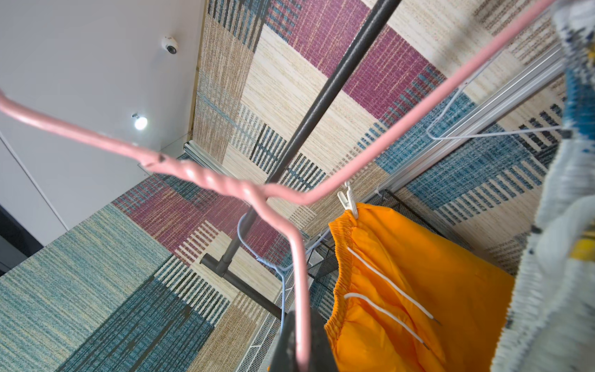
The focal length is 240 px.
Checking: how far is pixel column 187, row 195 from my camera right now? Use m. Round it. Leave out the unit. 0.78
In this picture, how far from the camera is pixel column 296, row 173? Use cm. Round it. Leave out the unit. 70
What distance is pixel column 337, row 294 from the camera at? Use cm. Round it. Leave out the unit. 35
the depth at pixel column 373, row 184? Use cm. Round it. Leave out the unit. 60
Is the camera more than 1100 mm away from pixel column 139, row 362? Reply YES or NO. NO
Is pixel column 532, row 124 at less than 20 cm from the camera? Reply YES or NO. NO
